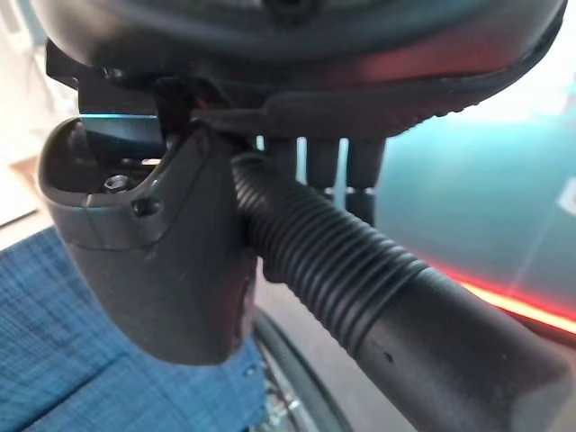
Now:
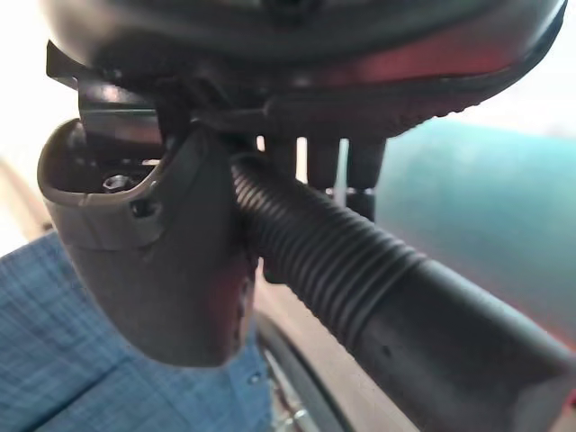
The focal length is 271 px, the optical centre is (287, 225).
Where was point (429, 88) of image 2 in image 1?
on the gripper
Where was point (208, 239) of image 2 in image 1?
on the gripper
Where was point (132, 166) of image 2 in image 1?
on the gripper
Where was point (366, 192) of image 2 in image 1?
on the gripper
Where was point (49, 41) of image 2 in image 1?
on the gripper
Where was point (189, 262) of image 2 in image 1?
on the gripper
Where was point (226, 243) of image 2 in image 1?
on the gripper
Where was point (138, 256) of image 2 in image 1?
on the gripper
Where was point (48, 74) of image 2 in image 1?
on the gripper
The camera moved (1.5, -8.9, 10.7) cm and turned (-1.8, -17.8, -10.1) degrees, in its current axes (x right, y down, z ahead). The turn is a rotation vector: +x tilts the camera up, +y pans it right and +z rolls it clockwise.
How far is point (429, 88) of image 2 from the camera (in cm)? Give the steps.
Same point in image 1: it moves with the camera, so can't triangulate
Depth ~ 6.1 cm
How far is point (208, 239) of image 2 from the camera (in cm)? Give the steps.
Same point in image 1: it moves with the camera, so can't triangulate
Depth ~ 7.5 cm
